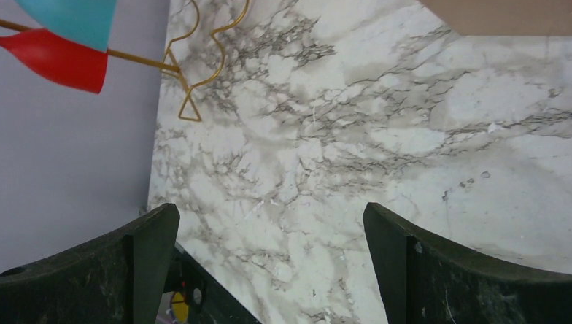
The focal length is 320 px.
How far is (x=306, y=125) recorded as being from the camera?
1.313 ft

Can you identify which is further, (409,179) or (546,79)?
(409,179)

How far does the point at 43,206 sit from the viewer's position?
0.71 m

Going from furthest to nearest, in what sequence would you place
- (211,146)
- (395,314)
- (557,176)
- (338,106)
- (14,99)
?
(14,99)
(211,146)
(338,106)
(557,176)
(395,314)

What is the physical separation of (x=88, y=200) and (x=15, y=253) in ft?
0.59

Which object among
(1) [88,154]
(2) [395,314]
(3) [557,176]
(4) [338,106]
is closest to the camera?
(2) [395,314]

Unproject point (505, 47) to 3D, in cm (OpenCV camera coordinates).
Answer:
(17.0, -8.8, 24.5)

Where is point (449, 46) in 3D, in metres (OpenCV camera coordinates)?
(0.142, -0.100, 0.276)

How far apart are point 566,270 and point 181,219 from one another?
0.61 m

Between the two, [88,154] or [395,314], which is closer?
[395,314]

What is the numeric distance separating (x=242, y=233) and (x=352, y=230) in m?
0.21

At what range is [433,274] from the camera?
0.264ft

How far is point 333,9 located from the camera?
1.235ft

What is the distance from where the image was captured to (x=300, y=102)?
0.41 metres

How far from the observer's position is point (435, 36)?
0.936 ft

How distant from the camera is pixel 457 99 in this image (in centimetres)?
26.9

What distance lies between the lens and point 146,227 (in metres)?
0.11

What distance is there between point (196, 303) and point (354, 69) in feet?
1.64

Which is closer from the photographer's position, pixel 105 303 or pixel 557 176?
pixel 105 303

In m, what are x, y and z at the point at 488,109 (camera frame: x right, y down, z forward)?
(0.161, -0.041, 0.251)

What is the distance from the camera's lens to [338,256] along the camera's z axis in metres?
0.35

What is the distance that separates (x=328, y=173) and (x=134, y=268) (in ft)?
0.94

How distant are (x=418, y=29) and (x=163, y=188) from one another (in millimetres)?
635
